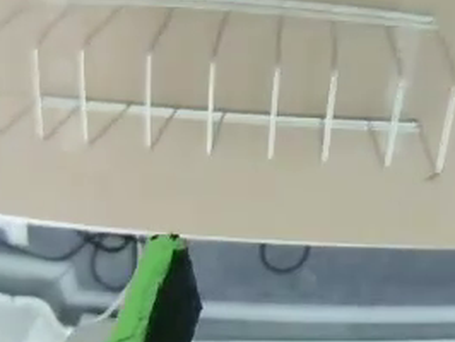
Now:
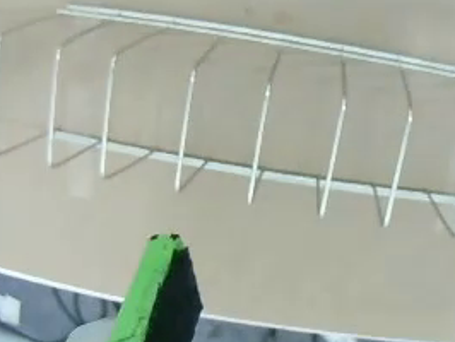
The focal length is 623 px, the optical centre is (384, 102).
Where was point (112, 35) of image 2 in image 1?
[81, 17]
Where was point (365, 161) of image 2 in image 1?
[309, 99]
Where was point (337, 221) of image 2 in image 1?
[291, 151]
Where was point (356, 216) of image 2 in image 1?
[306, 145]
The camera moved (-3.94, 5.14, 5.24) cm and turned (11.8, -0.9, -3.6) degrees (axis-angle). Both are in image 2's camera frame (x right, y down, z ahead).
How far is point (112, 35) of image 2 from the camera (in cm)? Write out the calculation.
Match in image 1: (81, 17)
Lens distortion: too large to triangulate
Depth by eye ≈ 37.8 cm
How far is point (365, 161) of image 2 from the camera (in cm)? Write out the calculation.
Match in image 1: (309, 99)
Lens distortion: small
Without the rotation = (309, 99) rotated by (-11.8, 0.9, 3.6) degrees = (314, 224)
Parallax in y = 224 - 161 = 63 px
Pixels from centre = 224 - 102 = 122 px
Depth = (focal length · move down - pixels from centre · move ahead) / parallax = (623 · 5.14 - 122 · 5.24) / 63 = (3202.22 - 639.28) / 63 = 2562.94 / 63 = 40.7 cm
